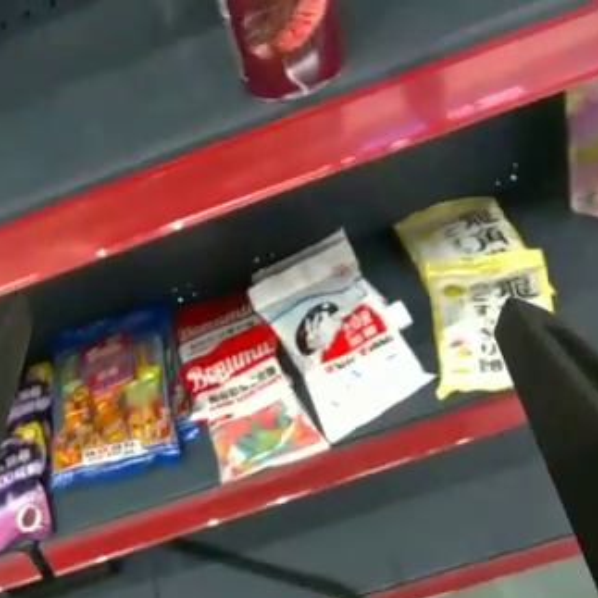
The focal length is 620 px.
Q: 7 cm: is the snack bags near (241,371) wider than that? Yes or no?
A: yes
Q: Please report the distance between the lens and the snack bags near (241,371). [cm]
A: 73.2
